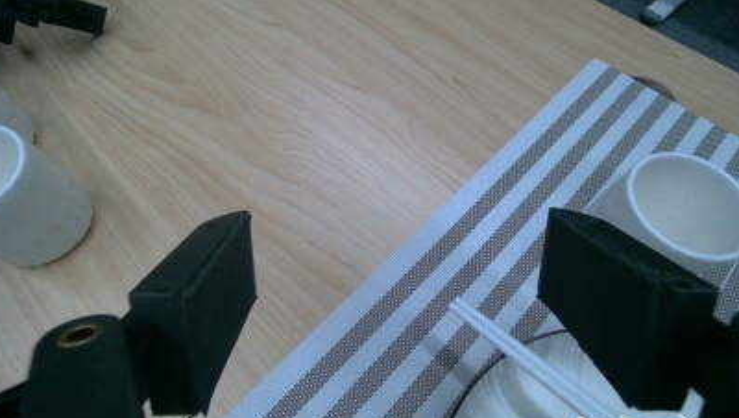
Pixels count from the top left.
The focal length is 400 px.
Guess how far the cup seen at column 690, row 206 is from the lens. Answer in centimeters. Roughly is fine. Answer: 23
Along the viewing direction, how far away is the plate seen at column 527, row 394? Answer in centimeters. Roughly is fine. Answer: 22
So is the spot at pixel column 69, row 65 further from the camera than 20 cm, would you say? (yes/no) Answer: Yes
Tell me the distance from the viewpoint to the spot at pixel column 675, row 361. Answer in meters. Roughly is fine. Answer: 0.07
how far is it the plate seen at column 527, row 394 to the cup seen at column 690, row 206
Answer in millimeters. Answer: 141
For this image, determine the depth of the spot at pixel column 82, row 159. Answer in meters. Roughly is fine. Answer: 0.29
